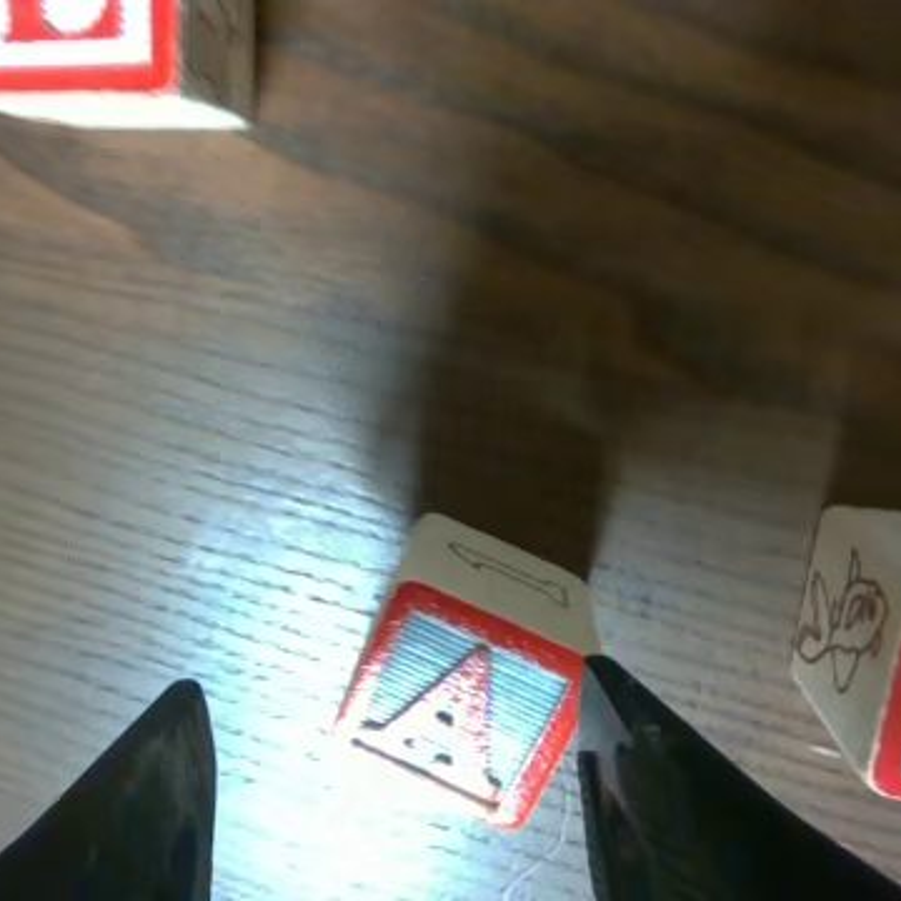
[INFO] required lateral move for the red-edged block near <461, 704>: right
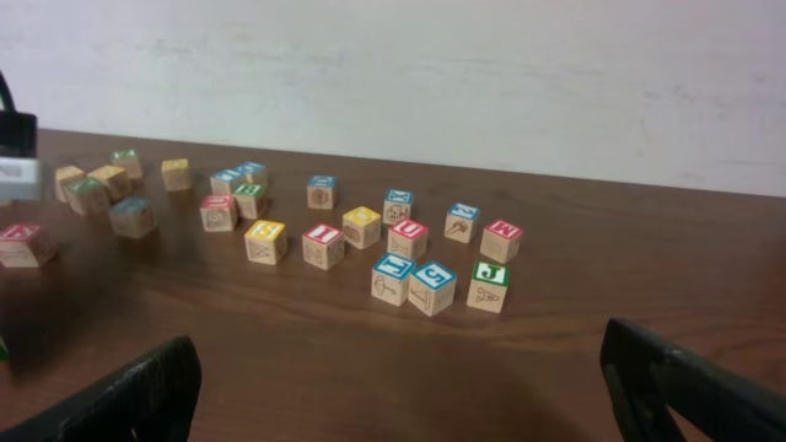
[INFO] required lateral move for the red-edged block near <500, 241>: right
